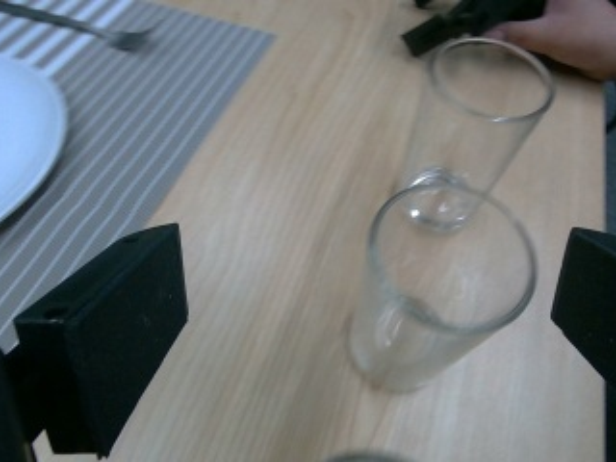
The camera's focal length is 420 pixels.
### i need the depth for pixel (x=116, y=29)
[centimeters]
approximately 39.6 centimeters

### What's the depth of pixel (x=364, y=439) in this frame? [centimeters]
approximately 21.7 centimeters

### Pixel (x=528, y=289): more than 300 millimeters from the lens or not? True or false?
false

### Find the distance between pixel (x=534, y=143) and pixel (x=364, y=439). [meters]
approximately 0.261 meters

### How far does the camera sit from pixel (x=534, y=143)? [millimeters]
approximately 327 millimeters

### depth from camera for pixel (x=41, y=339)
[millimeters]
approximately 61 millimeters

